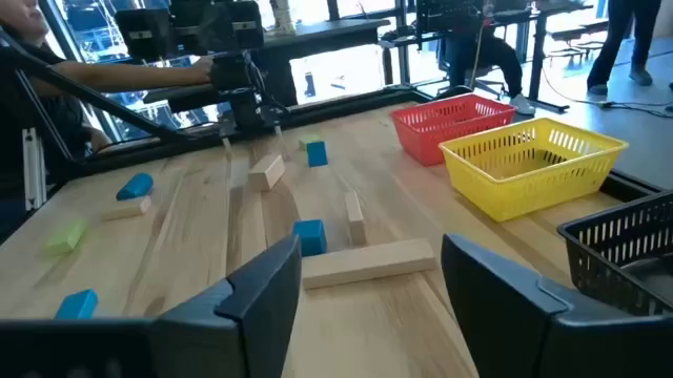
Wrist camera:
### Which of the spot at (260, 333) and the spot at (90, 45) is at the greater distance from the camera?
the spot at (90, 45)

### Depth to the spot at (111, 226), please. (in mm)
around 469 millimeters

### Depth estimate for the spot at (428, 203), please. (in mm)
around 403 millimeters

